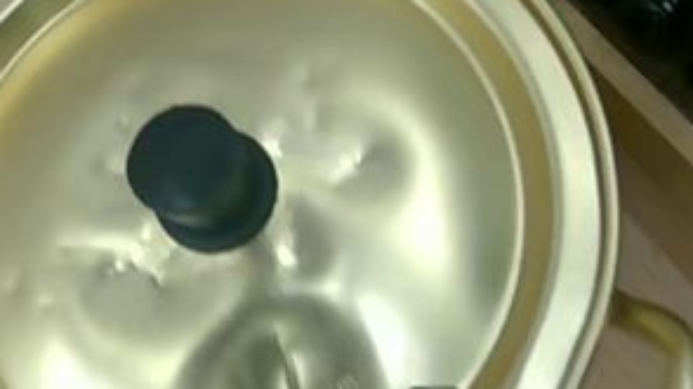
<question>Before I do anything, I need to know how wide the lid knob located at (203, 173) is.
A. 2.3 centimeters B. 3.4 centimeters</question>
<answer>A.</answer>
